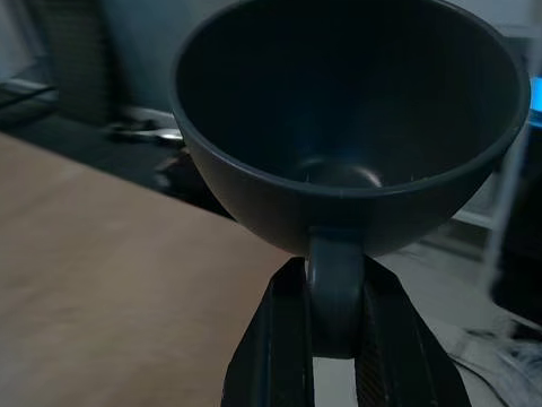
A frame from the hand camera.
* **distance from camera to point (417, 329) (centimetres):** 9
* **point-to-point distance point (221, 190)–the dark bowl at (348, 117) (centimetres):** 8
